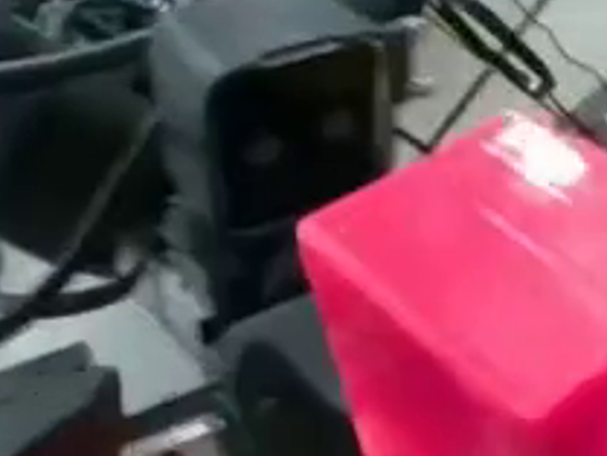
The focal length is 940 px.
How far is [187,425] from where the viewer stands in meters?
0.20

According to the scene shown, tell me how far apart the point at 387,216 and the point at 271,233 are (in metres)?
0.13

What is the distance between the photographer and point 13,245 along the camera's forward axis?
262mm

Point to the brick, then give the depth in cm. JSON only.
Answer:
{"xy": [564, 390], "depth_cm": 7.3}

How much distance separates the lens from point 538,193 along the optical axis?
0.09 m

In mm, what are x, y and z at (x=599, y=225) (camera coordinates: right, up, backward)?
(27, 0, -84)

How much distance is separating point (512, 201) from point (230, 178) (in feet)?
0.42

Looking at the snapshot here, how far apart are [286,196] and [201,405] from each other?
53 mm

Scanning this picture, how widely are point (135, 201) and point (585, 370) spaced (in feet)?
0.68

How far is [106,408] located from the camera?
0.336 ft

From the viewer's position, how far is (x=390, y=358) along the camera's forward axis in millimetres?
89

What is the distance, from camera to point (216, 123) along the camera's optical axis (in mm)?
205

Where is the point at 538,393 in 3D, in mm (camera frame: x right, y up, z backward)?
(19, -13, -73)

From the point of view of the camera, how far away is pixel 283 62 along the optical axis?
0.20 metres

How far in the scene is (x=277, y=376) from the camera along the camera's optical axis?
0.19 meters
